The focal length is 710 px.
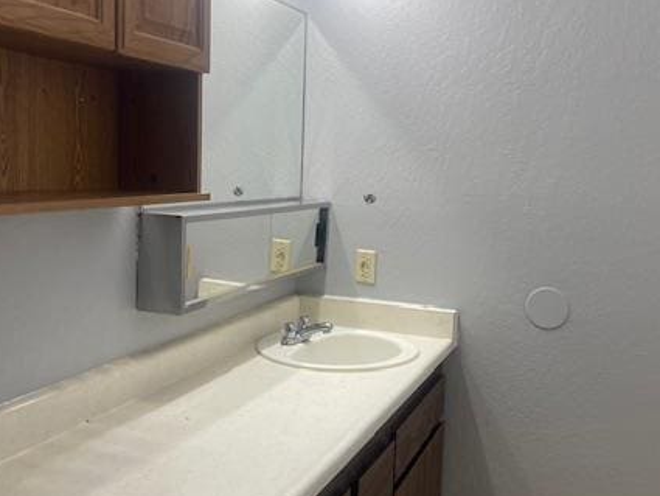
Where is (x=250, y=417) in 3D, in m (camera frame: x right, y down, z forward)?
(-0.18, 0.39, 1.65)

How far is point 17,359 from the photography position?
4.65ft

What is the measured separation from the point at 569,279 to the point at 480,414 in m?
0.54

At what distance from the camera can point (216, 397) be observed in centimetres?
178

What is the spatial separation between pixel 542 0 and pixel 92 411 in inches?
68.3

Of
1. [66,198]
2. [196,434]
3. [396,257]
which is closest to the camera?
[66,198]

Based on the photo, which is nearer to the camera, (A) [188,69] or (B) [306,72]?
(A) [188,69]

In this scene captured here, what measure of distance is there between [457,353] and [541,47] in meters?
1.02

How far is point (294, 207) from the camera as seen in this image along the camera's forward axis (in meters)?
2.31

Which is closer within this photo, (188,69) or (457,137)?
(188,69)

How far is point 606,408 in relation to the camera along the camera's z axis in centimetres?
225

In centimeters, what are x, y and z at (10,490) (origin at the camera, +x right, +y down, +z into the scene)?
(-56, 43, 126)

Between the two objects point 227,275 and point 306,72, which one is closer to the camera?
point 227,275

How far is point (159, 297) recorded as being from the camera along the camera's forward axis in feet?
5.73

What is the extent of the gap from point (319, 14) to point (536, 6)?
0.73 metres

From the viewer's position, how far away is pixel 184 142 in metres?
1.55

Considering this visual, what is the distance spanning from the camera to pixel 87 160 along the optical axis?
154cm

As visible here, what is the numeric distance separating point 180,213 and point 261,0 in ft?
2.67

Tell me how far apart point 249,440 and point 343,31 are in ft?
4.87

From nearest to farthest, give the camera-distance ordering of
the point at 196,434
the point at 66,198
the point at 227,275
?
the point at 66,198 < the point at 196,434 < the point at 227,275

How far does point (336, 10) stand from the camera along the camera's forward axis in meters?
2.43

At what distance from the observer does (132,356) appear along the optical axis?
174 centimetres

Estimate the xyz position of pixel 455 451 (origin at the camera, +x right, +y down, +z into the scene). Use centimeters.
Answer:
(43, 70, 244)
